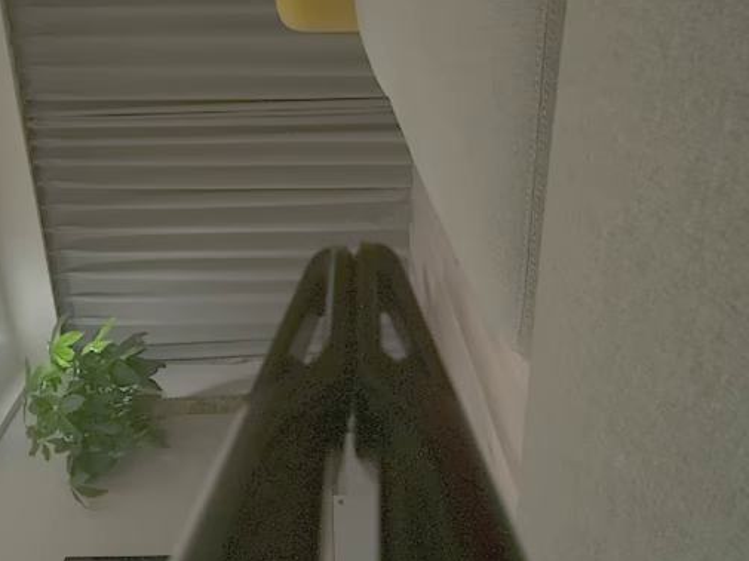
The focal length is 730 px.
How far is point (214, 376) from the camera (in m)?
3.997
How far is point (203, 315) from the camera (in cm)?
425.3
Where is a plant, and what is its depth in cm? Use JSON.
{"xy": [91, 391], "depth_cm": 339.5}
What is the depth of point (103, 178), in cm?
397.6
